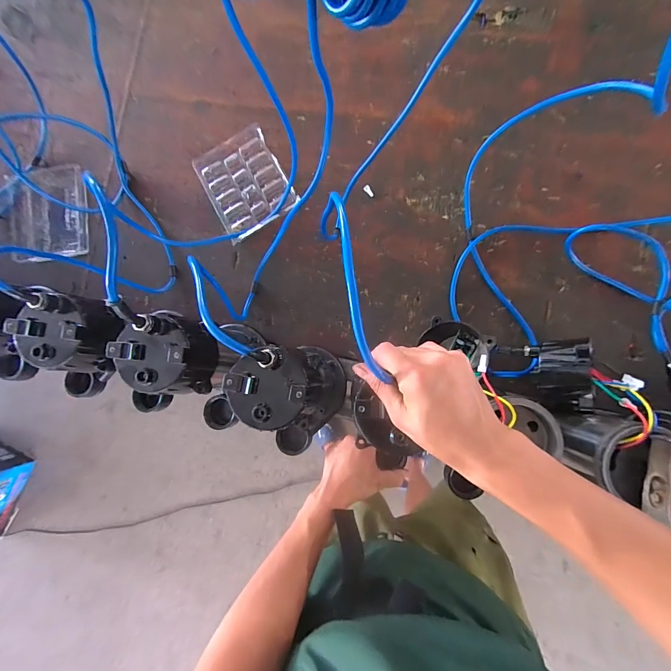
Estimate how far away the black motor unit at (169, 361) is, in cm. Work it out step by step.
Opposite edges: (105, 354), (219, 354)
Real size: about 12.6 cm
Size in pixels = 219 - 105 = 114 px
Focal length: about 330 px
Distance = focal length * real size / size in pixels = 330 * 12.6 / 114 = 36.5 cm
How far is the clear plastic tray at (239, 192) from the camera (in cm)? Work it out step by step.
Opposite edges: (222, 142), (267, 224)
Real size: about 16.9 cm
Size in pixels = sqrt((267 - 222)^2 + (224 - 142)^2) = 94 px
Distance = focal length * real size / size in pixels = 330 * 16.9 / 94 = 59.3 cm
